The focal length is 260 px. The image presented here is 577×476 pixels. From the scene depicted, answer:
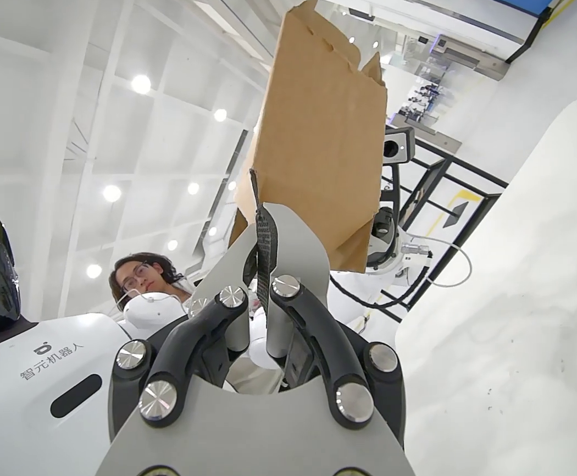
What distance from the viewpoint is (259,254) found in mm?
114

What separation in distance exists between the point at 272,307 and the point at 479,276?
1.650 feet

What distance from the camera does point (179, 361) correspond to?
0.218 feet

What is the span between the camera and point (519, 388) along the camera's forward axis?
0.909 ft

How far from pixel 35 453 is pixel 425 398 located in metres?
0.516

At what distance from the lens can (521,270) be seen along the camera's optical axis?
371 mm

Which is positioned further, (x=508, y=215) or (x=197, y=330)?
(x=508, y=215)

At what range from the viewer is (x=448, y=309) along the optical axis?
50.2cm

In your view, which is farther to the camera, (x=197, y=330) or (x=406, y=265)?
(x=406, y=265)

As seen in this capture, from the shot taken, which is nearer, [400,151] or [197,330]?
[197,330]

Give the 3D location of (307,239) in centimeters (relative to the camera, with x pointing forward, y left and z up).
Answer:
(10.4, -0.6, -0.1)

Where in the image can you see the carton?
(323,159)

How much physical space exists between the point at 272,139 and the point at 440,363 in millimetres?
458

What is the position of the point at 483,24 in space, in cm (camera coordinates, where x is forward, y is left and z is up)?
(291.0, -236.8, 256.2)

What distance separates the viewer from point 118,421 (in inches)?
2.32

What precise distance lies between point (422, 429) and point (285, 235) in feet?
1.427

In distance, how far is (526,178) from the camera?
1.538 feet

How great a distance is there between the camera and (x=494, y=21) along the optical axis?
2.881 m
